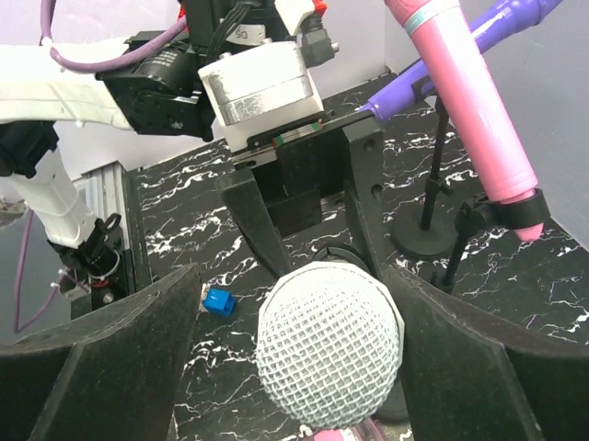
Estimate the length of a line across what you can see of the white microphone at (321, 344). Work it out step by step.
True span: about 4.4 cm
Opposite edges: (258, 340), (401, 351)
Span in pixels = sqrt((401 - 258)^2 + (351 - 340)^2) = 143 px
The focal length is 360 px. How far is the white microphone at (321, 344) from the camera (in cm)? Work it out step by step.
Depth = focal length * true span / span in pixels = 360 * 4.4 / 143 = 11.1 cm
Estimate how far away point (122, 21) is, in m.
0.681
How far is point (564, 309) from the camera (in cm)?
53.5
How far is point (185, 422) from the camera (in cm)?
53.2
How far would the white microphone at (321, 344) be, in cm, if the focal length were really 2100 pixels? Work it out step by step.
Depth = focal length * true span / span in pixels = 2100 * 4.4 / 143 = 64.6 cm
